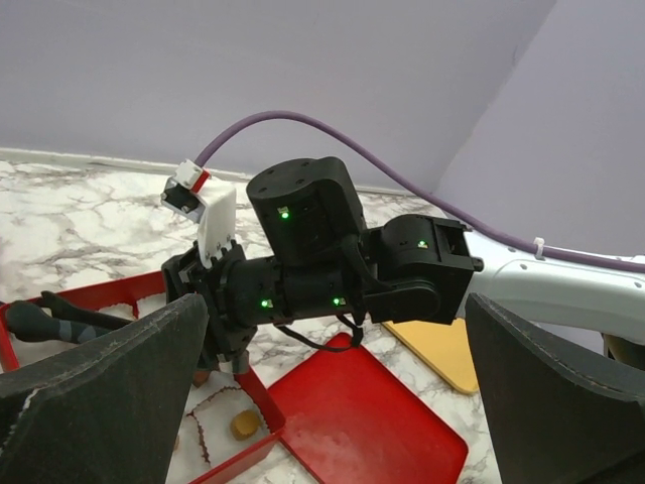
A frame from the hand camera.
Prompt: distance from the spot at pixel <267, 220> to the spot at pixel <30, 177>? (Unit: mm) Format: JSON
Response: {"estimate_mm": 547}

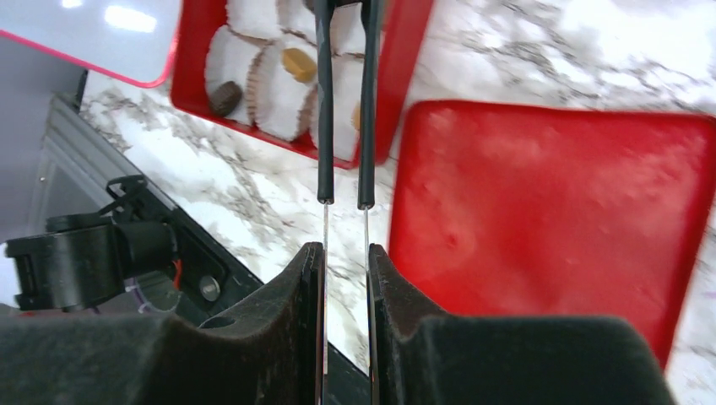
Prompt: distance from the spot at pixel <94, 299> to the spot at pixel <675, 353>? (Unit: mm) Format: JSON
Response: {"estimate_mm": 463}

